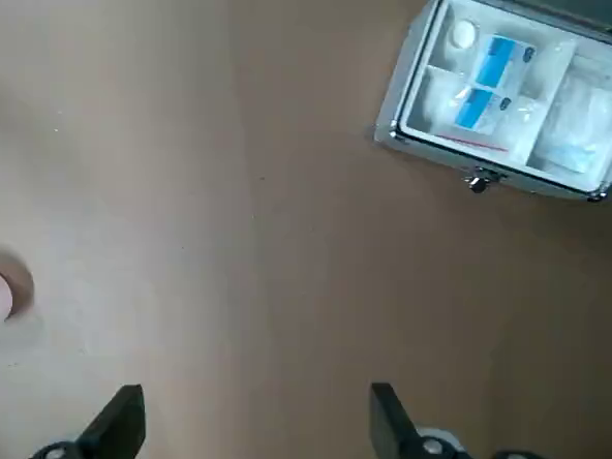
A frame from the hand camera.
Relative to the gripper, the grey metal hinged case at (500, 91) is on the right.
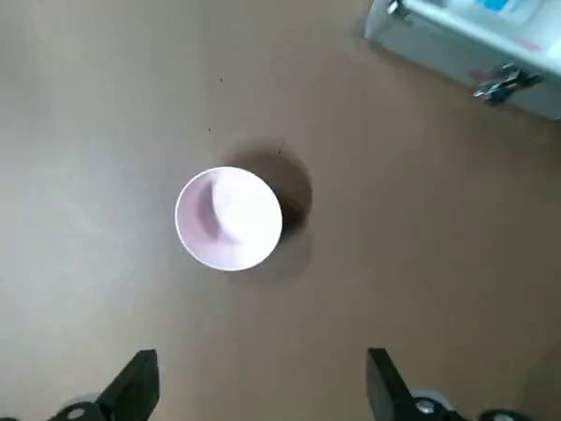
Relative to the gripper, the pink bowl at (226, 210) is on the left.
